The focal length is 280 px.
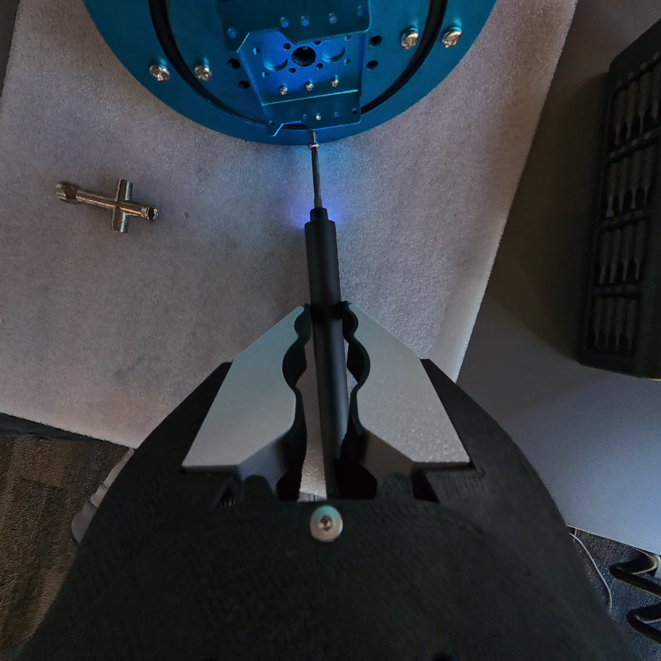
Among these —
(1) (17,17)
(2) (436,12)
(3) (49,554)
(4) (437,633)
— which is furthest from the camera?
(3) (49,554)

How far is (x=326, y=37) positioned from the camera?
0.08 metres

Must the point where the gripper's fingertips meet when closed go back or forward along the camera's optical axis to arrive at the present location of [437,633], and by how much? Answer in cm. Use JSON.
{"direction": "back", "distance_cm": 11.5}

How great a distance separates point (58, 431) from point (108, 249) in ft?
0.94

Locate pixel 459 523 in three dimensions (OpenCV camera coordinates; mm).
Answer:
(23, 35, 50)

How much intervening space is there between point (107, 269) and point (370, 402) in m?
0.16

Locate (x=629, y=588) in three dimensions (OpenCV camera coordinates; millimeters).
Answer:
(1010, 869, 936)

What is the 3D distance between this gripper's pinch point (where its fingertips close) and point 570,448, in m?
0.17

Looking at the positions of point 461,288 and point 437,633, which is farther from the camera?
point 461,288

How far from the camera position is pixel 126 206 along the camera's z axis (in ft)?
0.47

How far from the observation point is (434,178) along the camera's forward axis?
15.5cm

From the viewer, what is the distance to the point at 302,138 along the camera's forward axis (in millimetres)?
145

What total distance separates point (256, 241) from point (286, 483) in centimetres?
14.1

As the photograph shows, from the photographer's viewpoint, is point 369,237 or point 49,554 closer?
point 369,237

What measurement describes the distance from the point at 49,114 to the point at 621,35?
316 millimetres

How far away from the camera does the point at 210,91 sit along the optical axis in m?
0.11

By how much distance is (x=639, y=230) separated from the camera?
0.446ft

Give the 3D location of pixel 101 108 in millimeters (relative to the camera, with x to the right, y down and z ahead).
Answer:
(-122, -118, 148)

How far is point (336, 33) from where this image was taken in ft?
0.26

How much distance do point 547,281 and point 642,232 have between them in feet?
0.14

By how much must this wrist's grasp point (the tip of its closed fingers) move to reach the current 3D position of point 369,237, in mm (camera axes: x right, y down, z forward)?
(24, -39, 4)

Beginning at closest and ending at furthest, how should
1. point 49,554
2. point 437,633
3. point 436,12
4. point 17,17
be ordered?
point 437,633
point 436,12
point 17,17
point 49,554

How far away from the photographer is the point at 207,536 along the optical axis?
49mm

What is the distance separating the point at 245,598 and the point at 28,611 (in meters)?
1.57

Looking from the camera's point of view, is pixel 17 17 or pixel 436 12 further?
pixel 17 17

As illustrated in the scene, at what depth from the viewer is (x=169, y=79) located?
0.328 feet

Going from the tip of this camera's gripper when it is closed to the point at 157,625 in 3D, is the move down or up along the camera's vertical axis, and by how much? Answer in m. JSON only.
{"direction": "down", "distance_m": 0.055}
